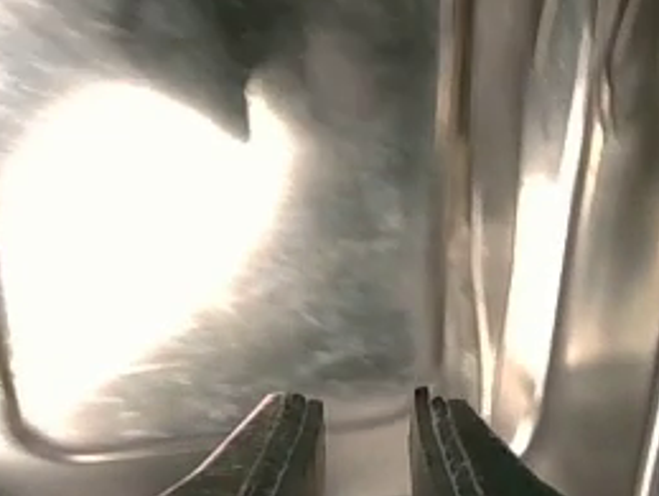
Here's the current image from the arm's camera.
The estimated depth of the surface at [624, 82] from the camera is 17.3 cm.
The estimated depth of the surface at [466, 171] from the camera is 19.4 cm.
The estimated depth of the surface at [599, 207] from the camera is 19.0 cm.
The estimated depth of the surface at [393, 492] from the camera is 23.5 cm.
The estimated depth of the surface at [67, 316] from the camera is 19.5 cm.
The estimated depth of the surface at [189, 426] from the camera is 21.4 cm.
